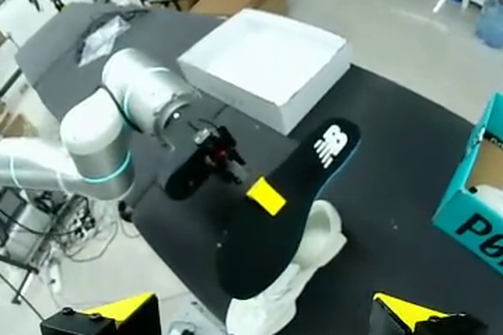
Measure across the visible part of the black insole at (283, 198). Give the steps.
True size ≈ 24.5 cm
Opposite edges: (229, 294), (329, 120)
Apparent size = √((329 - 229)² + (294 - 120)²) = 201 px
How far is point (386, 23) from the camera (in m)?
1.937
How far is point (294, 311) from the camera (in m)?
0.522
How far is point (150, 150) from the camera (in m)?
0.757
